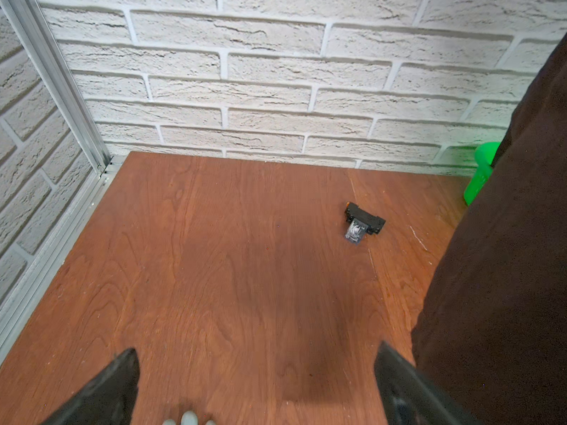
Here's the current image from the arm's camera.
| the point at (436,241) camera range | 47.8 centimetres |
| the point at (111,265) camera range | 35.5 centimetres |
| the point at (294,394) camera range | 29.0 centimetres |
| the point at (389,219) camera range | 49.7 centimetres |
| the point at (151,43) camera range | 39.4 centimetres |
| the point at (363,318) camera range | 36.4 centimetres |
